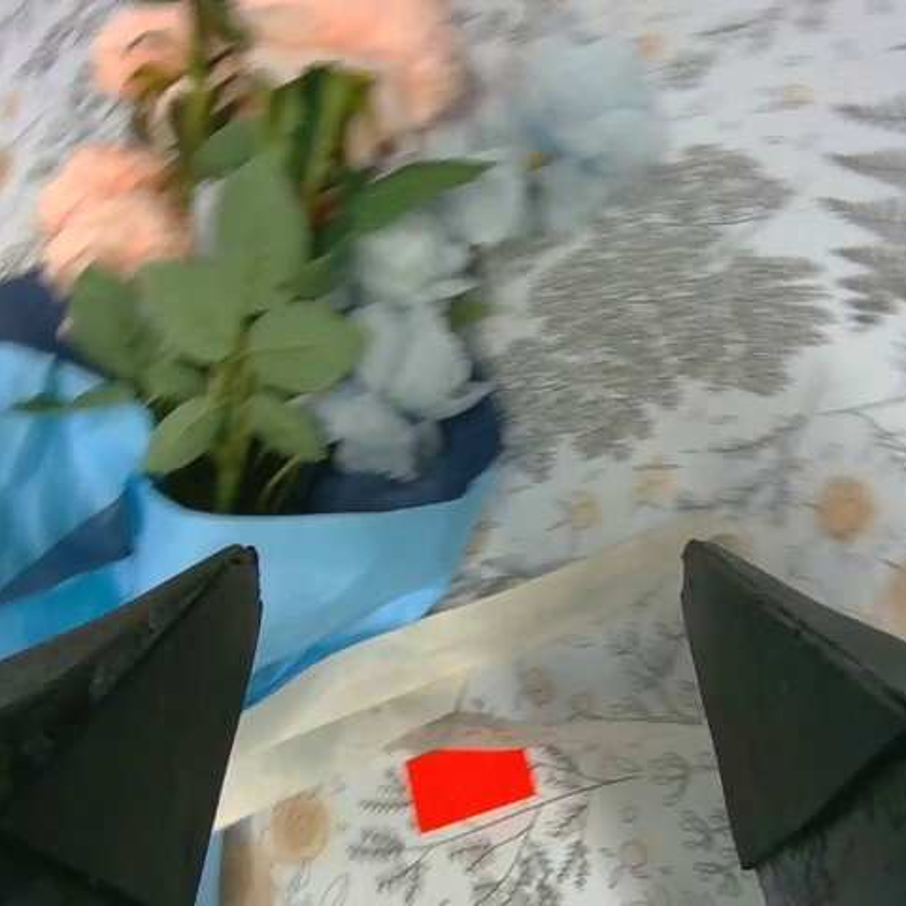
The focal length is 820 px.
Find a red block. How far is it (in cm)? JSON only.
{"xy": [469, 784], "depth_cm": 29.7}
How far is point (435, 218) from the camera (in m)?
0.283
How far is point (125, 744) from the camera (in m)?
0.092
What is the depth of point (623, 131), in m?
0.277
